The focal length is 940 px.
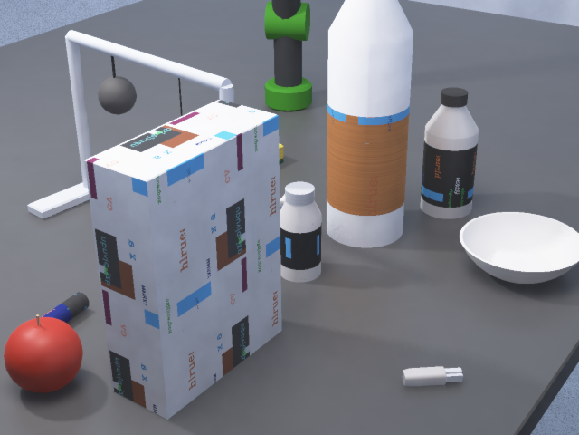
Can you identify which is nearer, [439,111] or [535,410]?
[535,410]

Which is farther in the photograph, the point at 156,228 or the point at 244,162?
the point at 244,162

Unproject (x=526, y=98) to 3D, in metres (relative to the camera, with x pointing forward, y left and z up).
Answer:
(1.455, -0.366, 0.184)

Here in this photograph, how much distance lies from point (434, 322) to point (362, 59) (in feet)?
0.89

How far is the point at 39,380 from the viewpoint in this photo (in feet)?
2.60

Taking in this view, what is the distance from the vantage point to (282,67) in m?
1.40

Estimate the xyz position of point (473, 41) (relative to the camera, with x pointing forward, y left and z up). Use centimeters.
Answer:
(171.8, -33.6, 32.1)

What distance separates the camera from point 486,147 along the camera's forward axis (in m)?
1.29

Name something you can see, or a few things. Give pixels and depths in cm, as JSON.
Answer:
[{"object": "box", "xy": [187, 251], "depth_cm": 74.8}, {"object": "plug", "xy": [431, 376], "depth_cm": 82.0}]

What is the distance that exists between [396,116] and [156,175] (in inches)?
14.33

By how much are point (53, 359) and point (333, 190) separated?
0.38 m

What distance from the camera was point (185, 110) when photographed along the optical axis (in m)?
1.42

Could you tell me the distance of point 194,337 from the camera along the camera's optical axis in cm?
78.9

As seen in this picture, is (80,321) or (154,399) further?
(80,321)

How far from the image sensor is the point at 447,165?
1.07 m

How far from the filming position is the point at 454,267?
1005 mm

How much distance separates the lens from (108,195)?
0.72 metres

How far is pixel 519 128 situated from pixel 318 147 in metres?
0.30
